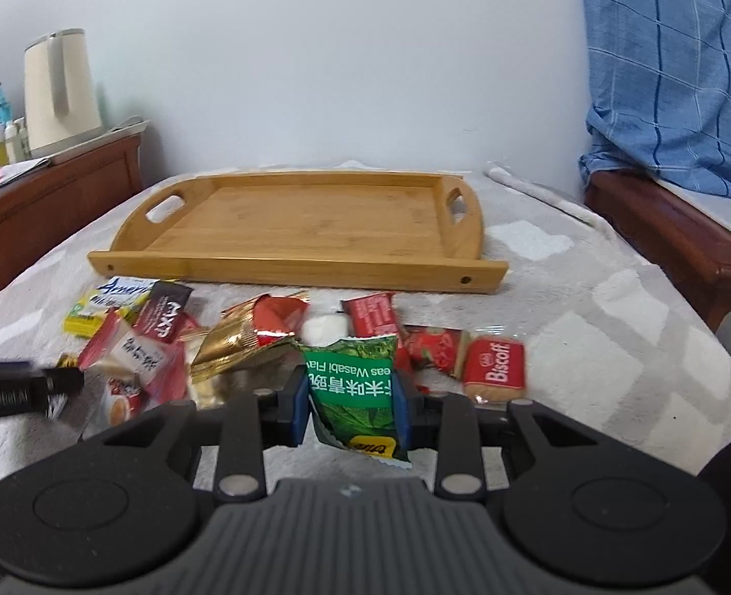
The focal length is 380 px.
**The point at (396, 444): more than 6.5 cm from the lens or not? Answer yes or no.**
Yes

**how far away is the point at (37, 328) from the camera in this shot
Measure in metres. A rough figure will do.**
0.26 m

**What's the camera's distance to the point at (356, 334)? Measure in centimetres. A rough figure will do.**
22 cm

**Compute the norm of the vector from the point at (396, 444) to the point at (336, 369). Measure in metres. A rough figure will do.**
0.03 m

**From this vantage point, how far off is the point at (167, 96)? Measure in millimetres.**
682 mm

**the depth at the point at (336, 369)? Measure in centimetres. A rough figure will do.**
13 cm

